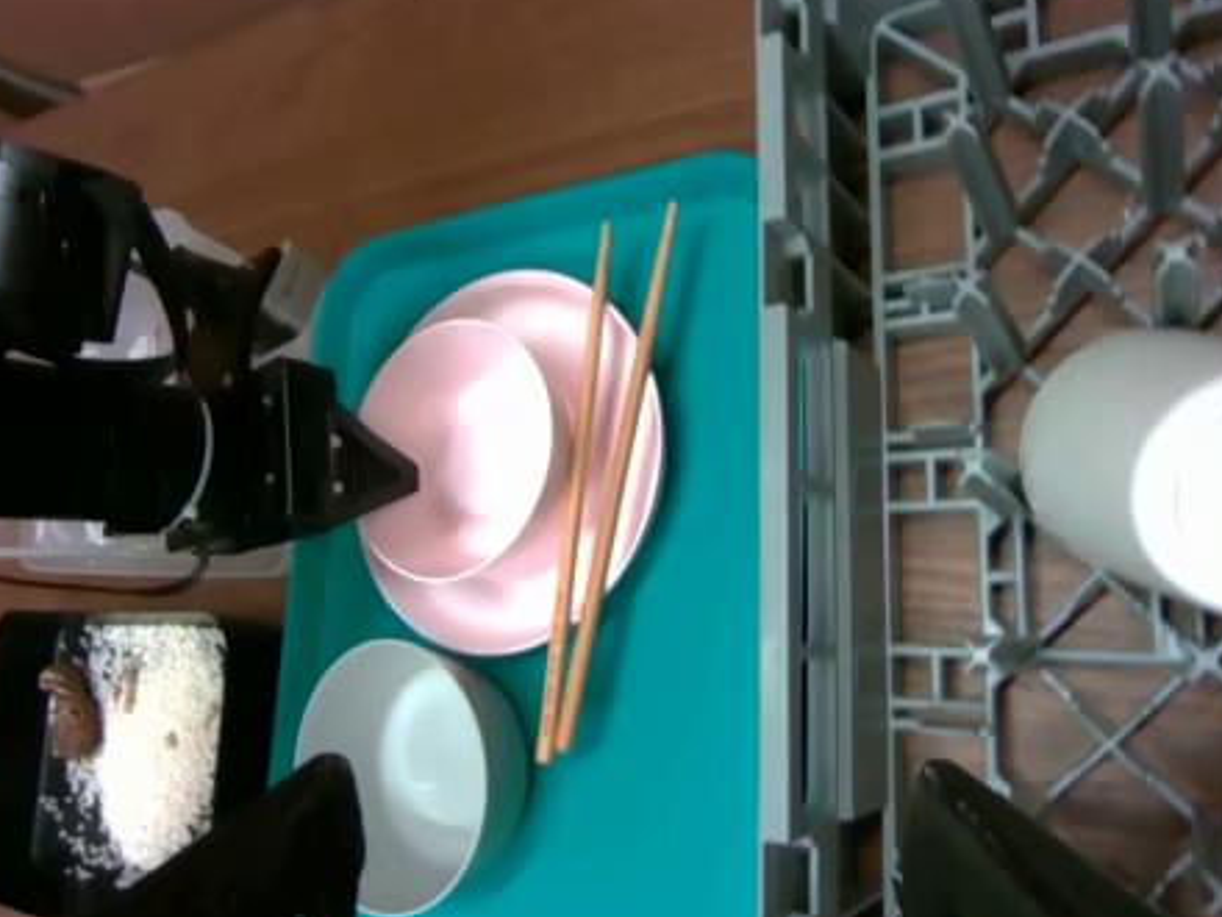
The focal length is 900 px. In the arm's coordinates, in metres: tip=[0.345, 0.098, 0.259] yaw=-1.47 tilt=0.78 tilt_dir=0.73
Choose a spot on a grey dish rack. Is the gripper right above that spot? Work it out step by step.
Grey dish rack: pixel (862, 131)
Where the gripper would land: (997, 694)
Gap right in the image ≈ -0.039 m
Gap up in the image ≈ 0.224 m
Image right, in the arm's axes = (cos(yaw), sin(yaw)) = (cos(-1.47), sin(-1.47)) = (0.101, -0.995)
Image up, in the arm's axes = (-sin(yaw), cos(yaw)) = (0.995, 0.101)
Move = gap right * image right + gap up * image up = -0.039 * (0.101, -0.995) + 0.224 * (0.995, 0.101) = (0.219, 0.061) m
New position = tip + move = (0.345, 0.098) + (0.219, 0.061) = (0.564, 0.159) m
Distance to move = sqrt(0.219^2 + 0.061^2) = 0.227 m
Lined up (within 0.02 m)? 0.227 >= 0.02, so no
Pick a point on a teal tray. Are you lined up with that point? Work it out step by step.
Teal tray: pixel (615, 896)
Where the gripper would land: (997, 694)
Gap right in the image ≈ -0.161 m
Gap up in the image ≈ -0.091 m
Image right, in the arm's axes = (cos(yaw), sin(yaw)) = (cos(-1.47), sin(-1.47)) = (0.101, -0.995)
Image up, in the arm's axes = (-sin(yaw), cos(yaw)) = (0.995, 0.101)
Move = gap right * image right + gap up * image up = -0.161 * (0.101, -0.995) + (-0.091) * (0.995, 0.101) = (-0.107, 0.151) m
New position = tip + move = (0.345, 0.098) + (-0.107, 0.151) = (0.238, 0.249) m
Distance to move = sqrt((-0.107)^2 + 0.151^2) = 0.185 m
Lined up (within 0.02 m)? 0.185 >= 0.02, so no
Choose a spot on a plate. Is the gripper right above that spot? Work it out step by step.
Plate: pixel (479, 615)
Where the gripper would land: (997, 694)
Gap right in the image ≈ -0.232 m
Gap up in the image ≈ 0.029 m
Image right, in the arm's axes = (cos(yaw), sin(yaw)) = (cos(-1.47), sin(-1.47)) = (0.101, -0.995)
Image up, in the arm's axes = (-sin(yaw), cos(yaw)) = (0.995, 0.101)
Move = gap right * image right + gap up * image up = -0.232 * (0.101, -0.995) + 0.029 * (0.995, 0.101) = (0.005, 0.234) m
New position = tip + move = (0.345, 0.098) + (0.005, 0.234) = (0.350, 0.332) m
Distance to move = sqrt(0.005^2 + 0.234^2) = 0.234 m
Lined up (within 0.02 m)? 0.234 >= 0.02, so no
